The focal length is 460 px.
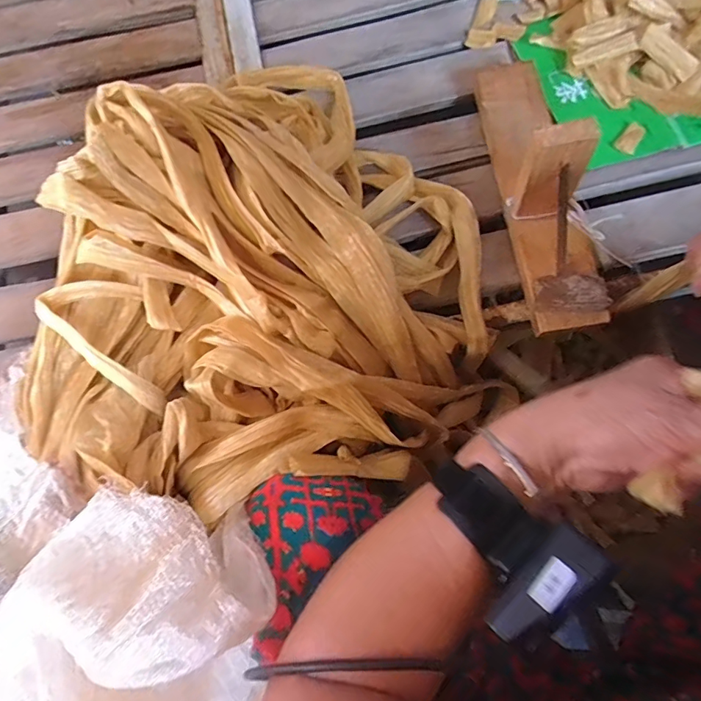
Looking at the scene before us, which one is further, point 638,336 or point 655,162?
point 638,336

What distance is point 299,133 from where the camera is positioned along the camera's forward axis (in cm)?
45.5

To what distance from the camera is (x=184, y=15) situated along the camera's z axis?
1.777ft

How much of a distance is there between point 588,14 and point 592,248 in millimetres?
247

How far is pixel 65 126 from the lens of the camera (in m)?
0.515

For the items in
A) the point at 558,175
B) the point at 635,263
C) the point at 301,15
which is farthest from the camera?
the point at 301,15

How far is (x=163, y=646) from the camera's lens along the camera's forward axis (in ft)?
0.885

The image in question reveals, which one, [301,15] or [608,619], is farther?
[608,619]

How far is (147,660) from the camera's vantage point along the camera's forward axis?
0.270 meters

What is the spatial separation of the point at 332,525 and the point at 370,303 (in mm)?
170

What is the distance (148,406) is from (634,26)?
1.856 ft

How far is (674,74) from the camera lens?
0.438 meters

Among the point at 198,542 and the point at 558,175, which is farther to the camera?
the point at 558,175

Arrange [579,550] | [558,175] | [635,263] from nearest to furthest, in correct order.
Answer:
[579,550]
[558,175]
[635,263]

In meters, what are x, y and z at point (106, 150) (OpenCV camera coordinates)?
(-0.194, -0.160, 0.363)

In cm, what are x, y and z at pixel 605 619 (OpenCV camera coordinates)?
(36.4, 38.3, 66.8)

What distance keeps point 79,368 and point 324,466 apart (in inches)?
8.87

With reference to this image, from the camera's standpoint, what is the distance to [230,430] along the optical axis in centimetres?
38.8

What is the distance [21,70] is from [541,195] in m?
0.603

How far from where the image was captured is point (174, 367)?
402 millimetres

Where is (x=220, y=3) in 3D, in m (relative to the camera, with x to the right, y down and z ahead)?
(-0.156, -0.417, 0.541)

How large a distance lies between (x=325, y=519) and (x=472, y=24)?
528 millimetres

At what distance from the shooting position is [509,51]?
0.483m
